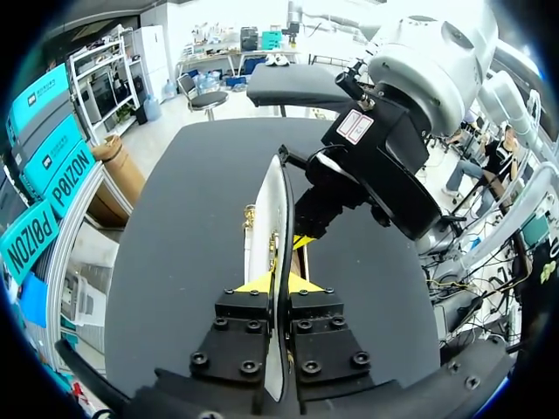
Depth comparison between the surface at column 169, row 302 and the surface at column 323, row 196: which is farther? Answer: surface at column 169, row 302
Depth comparison between the surface at column 324, row 218 and the surface at column 162, row 164: which is farther? Answer: surface at column 162, row 164
Depth comparison between the surface at column 397, row 293 and the surface at column 271, row 95: which is farther? Answer: surface at column 271, row 95
how far away is the surface at column 162, row 164 from the surface at column 324, row 218
I need it in metres. Answer: 0.527
Give me the range from the camera to the surface at column 411, row 315. I need it in metres. Answer: 0.242
What's the as-the-crow-flies distance from the surface at column 271, row 95 to the surface at column 169, row 302? I need it in metres. Answer: 1.038
Compute the norm of the vector from the surface at column 323, row 196 to the surface at column 397, row 293. I need it in metres. Answer: 0.278
